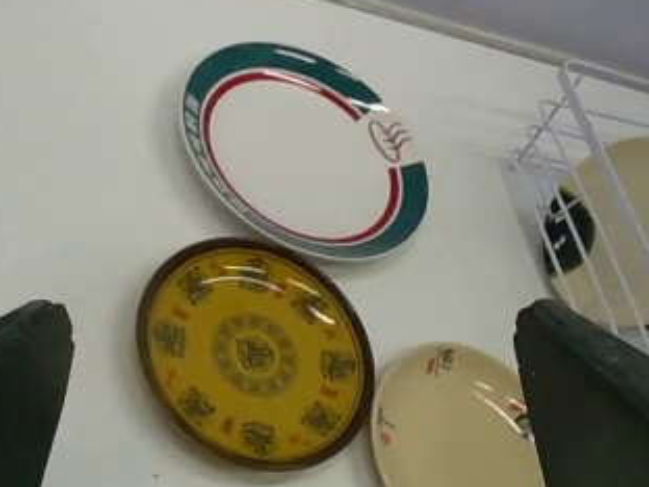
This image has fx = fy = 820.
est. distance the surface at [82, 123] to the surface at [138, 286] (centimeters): 12
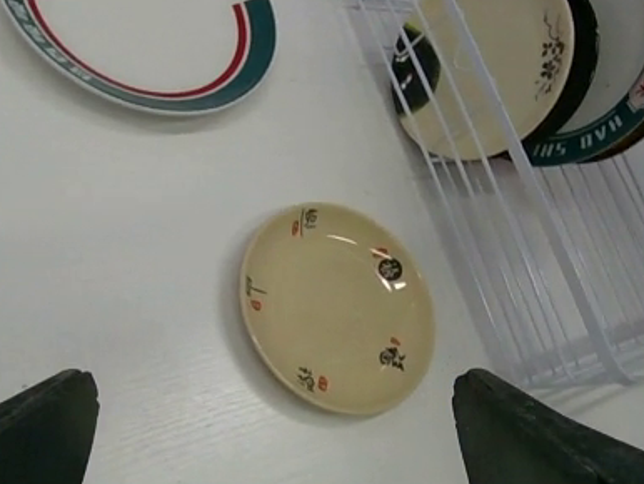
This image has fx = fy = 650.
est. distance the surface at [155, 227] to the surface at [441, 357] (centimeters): 23
